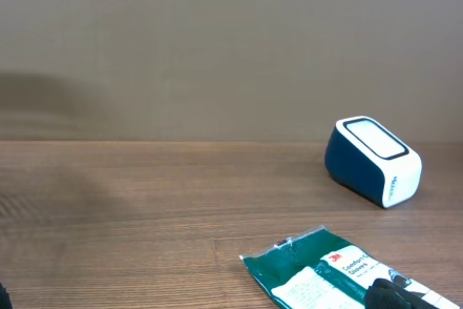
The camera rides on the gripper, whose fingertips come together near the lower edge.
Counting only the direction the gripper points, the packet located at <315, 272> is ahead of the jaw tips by 185 mm.
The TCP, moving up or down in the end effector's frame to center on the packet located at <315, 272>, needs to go 153 mm down.
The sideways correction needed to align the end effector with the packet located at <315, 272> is 122 mm to the right.
